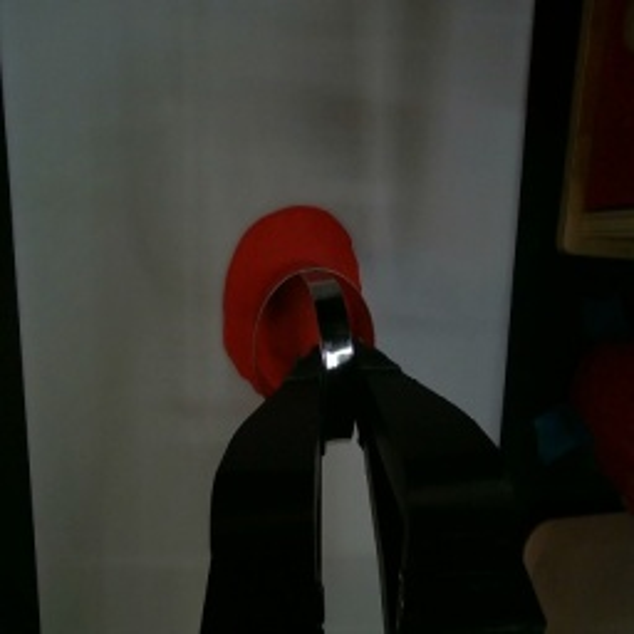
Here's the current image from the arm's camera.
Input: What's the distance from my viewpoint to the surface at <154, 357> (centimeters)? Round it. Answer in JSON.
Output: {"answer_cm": 22}
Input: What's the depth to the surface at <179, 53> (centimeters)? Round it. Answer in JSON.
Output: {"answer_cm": 20}
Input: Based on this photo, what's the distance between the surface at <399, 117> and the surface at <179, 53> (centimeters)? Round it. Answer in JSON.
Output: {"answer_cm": 12}
